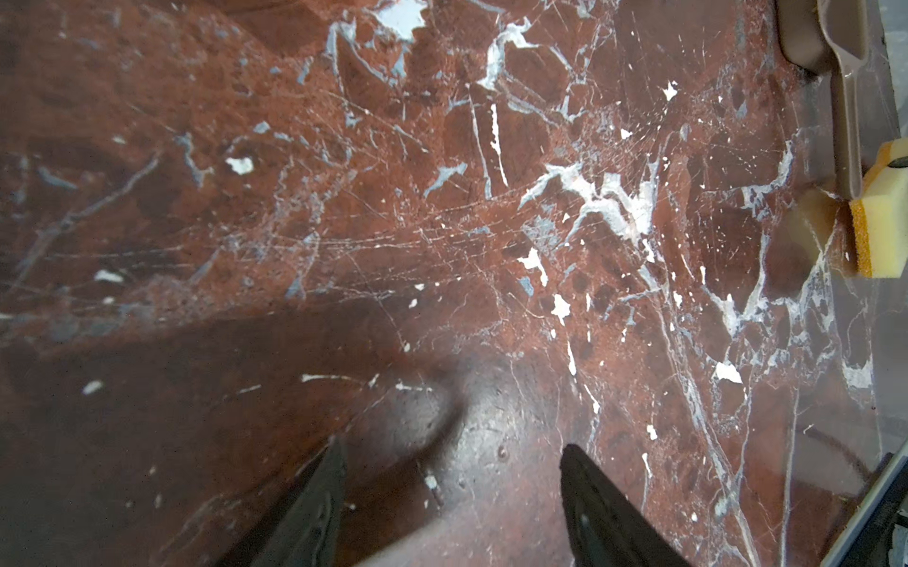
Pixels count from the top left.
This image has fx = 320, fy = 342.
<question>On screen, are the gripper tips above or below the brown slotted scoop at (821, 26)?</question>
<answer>below</answer>
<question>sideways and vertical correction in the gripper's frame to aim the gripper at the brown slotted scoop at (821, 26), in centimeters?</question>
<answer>right 25.9 cm, up 13.7 cm</answer>
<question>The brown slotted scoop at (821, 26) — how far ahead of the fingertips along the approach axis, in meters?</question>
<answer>0.206 m</answer>
